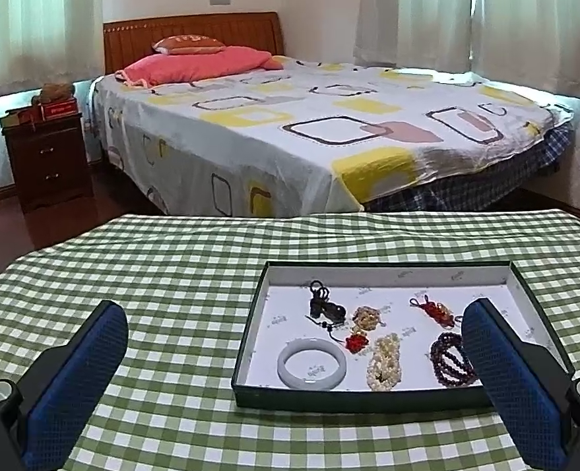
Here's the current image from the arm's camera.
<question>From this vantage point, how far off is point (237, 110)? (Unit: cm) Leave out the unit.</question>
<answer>119</answer>
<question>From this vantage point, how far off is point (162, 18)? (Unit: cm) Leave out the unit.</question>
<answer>230</answer>
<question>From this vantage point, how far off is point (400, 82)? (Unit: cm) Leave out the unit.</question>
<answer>174</answer>
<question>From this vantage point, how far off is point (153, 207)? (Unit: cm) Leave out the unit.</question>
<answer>194</answer>
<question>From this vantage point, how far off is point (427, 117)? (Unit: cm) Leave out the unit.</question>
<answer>115</answer>
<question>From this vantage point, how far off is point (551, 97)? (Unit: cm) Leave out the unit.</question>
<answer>151</answer>
